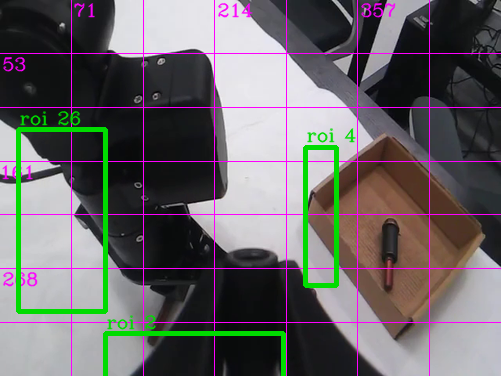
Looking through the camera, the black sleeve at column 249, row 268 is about ten centimetres away.
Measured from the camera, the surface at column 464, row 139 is one hundred forty-nine centimetres away.
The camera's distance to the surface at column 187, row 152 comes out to twenty-three centimetres.
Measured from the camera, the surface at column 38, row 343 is thirty-two centimetres away.
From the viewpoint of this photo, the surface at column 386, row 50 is one hundred forty-five centimetres away.
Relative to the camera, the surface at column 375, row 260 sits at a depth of forty centimetres.
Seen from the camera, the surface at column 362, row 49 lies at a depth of one hundred twelve centimetres.
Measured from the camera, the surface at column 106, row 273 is thirty-six centimetres away.
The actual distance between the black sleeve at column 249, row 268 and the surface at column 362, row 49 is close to one hundred thirteen centimetres.
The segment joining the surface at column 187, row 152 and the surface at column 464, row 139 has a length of one hundred fifty-three centimetres.
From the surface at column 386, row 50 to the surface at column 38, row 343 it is one hundred forty-four centimetres.
